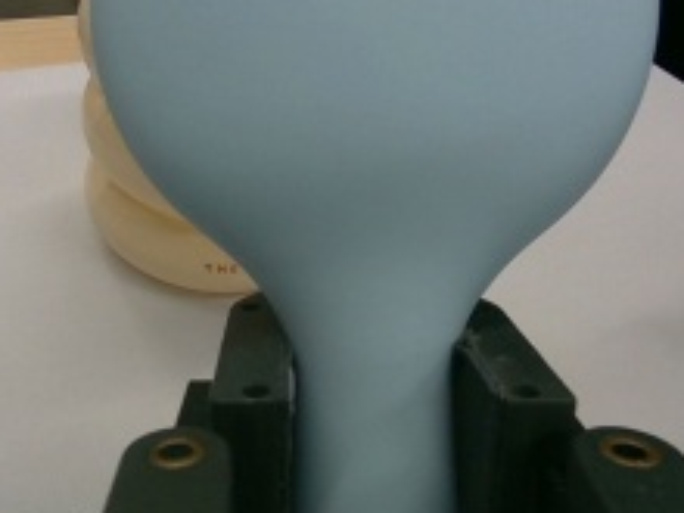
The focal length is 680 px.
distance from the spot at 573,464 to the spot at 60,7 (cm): 207.3
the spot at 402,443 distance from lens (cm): 8.7
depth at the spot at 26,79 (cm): 34.4
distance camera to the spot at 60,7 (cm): 185.0
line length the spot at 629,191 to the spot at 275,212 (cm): 35.6
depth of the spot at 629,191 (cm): 39.5
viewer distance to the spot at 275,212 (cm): 8.5
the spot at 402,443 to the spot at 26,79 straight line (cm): 32.9
